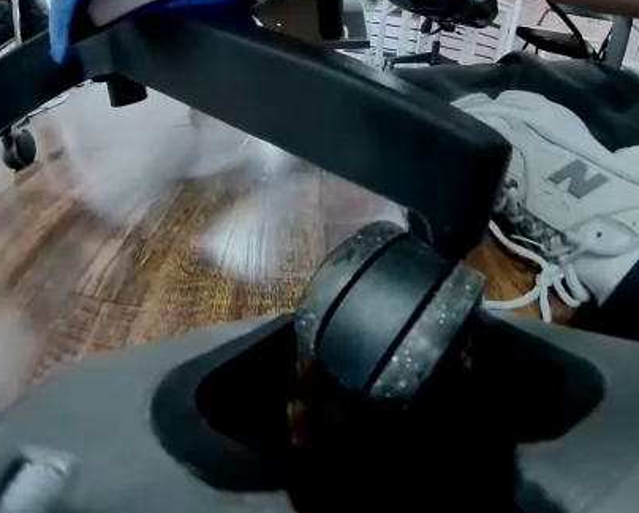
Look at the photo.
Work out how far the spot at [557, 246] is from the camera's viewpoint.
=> Approximately 10.2 centimeters
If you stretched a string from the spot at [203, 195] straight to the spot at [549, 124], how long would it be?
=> Approximately 28.2 centimeters
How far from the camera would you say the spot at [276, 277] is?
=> Approximately 14.4 centimeters
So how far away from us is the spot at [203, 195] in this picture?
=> Approximately 20.2 centimeters
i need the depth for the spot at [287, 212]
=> Approximately 18.5 centimeters
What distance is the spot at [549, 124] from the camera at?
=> Approximately 9.8 centimeters
